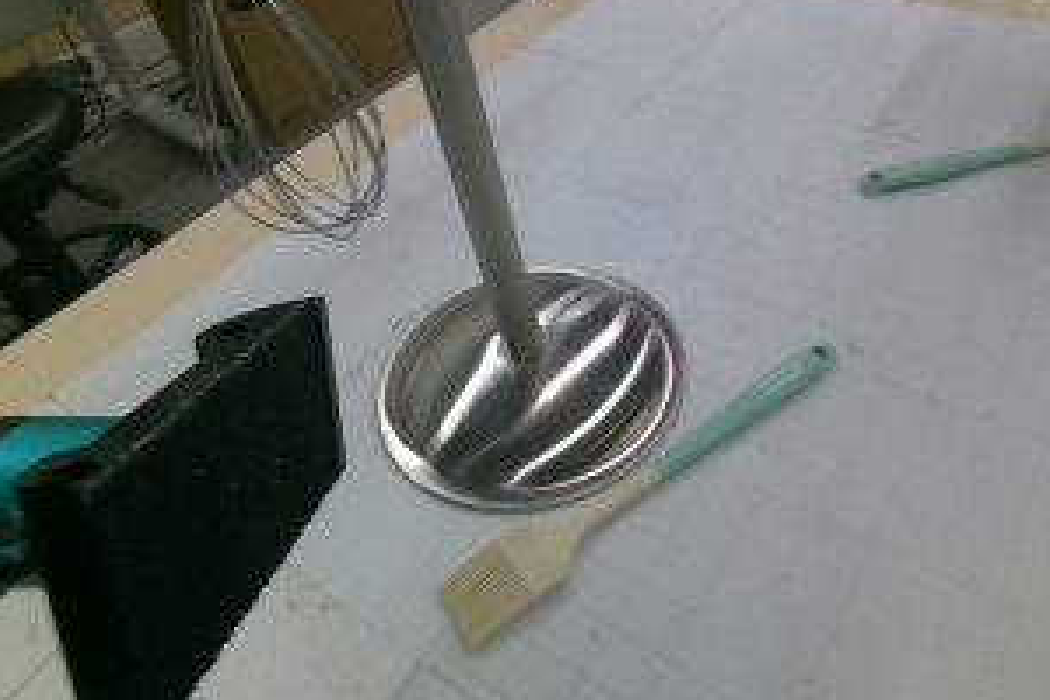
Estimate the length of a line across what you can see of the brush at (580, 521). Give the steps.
Real span ~ 19.1 cm
Edges: (452, 620), (805, 350)
Span in the image = sqrt((805 - 452)**2 + (620 - 350)**2) = 444 px
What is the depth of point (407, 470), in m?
0.329
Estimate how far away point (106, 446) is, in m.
0.061
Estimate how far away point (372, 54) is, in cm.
184.9
